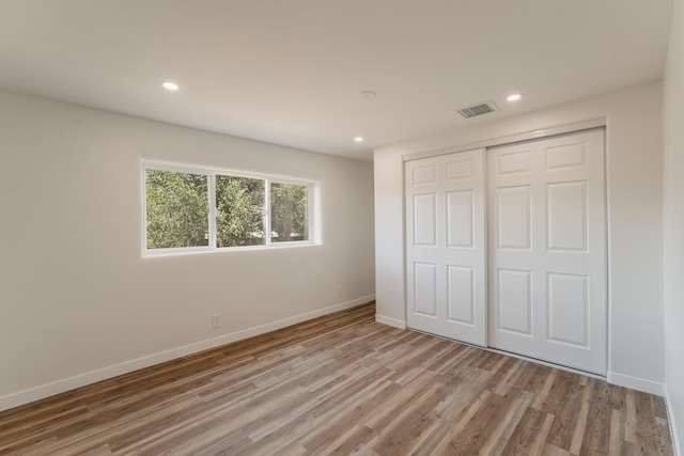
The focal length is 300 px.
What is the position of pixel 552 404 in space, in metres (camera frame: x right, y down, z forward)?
(1.54, 1.29, 2.20)

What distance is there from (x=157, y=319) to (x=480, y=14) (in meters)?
3.50

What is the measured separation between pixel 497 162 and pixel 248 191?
2.87m

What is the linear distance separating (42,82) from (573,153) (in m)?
4.25

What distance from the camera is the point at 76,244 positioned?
253 cm

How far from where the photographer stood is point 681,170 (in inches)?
56.1

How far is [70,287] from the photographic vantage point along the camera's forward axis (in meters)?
2.49

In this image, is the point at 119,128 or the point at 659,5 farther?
the point at 119,128

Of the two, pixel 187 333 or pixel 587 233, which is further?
pixel 187 333

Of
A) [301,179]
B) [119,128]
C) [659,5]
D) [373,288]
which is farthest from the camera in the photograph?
[373,288]

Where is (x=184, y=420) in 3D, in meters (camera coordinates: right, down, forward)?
(-1.10, 1.34, 2.09)

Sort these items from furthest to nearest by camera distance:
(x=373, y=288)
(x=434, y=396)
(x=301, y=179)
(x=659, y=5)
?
(x=373, y=288) > (x=301, y=179) > (x=434, y=396) > (x=659, y=5)

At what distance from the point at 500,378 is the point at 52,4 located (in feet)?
12.5

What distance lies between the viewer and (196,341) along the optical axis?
3.19 metres

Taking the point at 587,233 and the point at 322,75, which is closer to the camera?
the point at 322,75

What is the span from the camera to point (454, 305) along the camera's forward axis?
3.42 meters

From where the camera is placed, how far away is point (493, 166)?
124 inches

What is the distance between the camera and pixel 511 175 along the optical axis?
119 inches

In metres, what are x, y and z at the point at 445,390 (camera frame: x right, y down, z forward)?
(0.83, 1.30, 2.41)

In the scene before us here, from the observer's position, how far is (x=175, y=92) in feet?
7.73

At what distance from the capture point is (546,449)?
5.81 ft

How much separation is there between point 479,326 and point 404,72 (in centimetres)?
264

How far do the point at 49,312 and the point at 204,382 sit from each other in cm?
134
